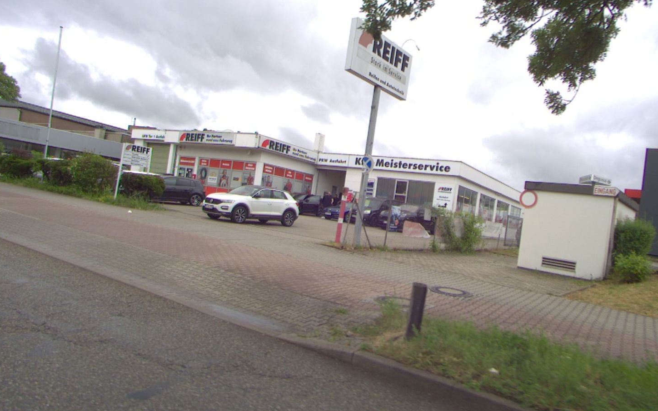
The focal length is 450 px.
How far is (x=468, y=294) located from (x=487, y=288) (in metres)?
1.42

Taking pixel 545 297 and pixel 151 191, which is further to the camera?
pixel 151 191

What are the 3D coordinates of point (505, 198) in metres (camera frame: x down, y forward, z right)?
(-0.57, 38.08, 15.51)

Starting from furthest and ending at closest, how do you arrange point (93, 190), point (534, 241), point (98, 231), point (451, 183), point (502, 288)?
point (451, 183)
point (93, 190)
point (534, 241)
point (98, 231)
point (502, 288)

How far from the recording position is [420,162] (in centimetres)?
2953

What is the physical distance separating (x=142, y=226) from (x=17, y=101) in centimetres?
1317

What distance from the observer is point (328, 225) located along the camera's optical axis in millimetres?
23127

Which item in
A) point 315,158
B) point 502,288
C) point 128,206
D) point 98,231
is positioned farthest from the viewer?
point 315,158

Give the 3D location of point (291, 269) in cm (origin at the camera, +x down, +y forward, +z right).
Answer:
(122, 897, -73)

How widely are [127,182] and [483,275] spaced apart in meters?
14.9

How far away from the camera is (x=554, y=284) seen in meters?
11.1

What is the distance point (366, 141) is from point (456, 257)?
5167 millimetres

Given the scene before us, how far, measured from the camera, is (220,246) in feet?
35.3

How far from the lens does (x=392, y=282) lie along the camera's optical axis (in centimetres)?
890

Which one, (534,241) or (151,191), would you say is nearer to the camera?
(534,241)

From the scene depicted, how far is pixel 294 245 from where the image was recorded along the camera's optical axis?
12.5 meters

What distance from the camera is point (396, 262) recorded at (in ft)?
38.1

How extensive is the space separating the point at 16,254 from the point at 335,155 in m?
26.7

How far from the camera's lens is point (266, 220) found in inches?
737

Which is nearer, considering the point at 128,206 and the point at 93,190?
the point at 128,206

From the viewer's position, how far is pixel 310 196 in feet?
101

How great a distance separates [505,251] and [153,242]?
15.6 metres

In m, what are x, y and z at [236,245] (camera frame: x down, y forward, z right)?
(0.95, 11.33, -2.27)
